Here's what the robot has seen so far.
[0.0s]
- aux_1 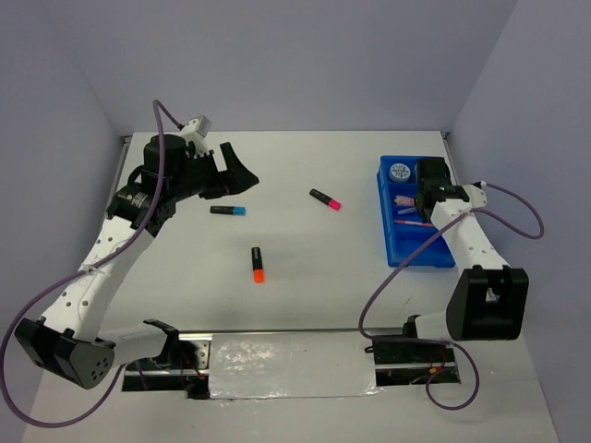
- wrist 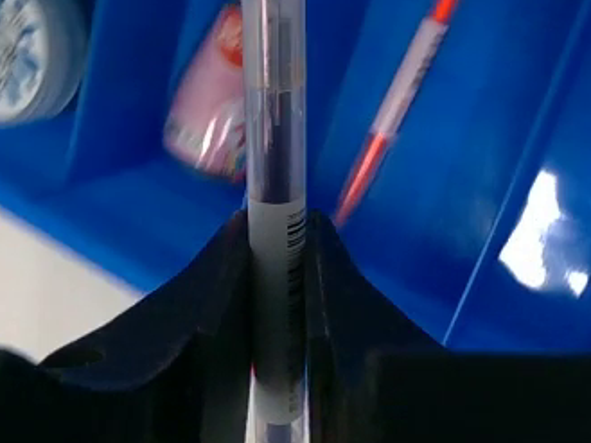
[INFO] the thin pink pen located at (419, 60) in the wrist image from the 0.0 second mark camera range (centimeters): 26
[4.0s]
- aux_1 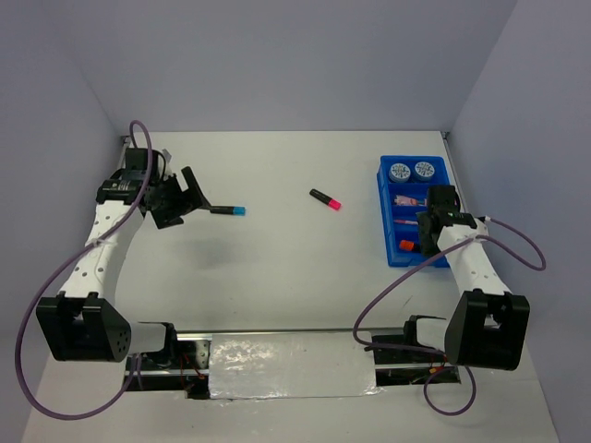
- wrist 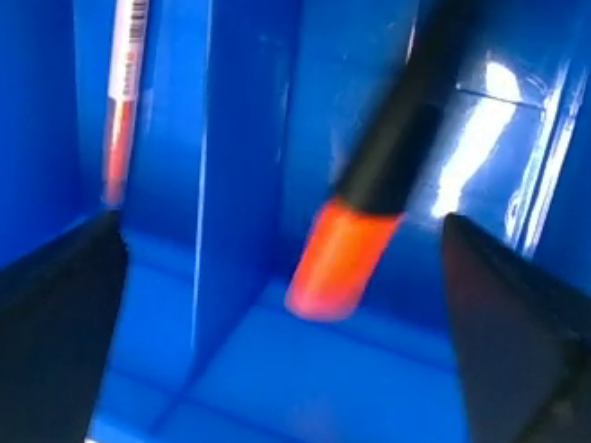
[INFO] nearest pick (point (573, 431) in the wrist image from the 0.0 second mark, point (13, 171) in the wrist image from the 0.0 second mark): point (573, 431) in the wrist image from the 0.0 second mark
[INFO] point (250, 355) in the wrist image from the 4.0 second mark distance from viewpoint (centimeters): 23
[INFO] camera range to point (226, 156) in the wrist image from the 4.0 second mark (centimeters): 19
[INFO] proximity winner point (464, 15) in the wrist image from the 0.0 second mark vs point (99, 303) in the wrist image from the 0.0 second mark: point (464, 15) in the wrist image from the 0.0 second mark
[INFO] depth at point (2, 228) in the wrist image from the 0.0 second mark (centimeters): 41
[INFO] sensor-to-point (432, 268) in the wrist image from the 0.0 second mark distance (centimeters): 29
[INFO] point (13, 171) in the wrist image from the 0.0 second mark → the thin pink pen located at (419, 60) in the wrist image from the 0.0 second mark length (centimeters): 17
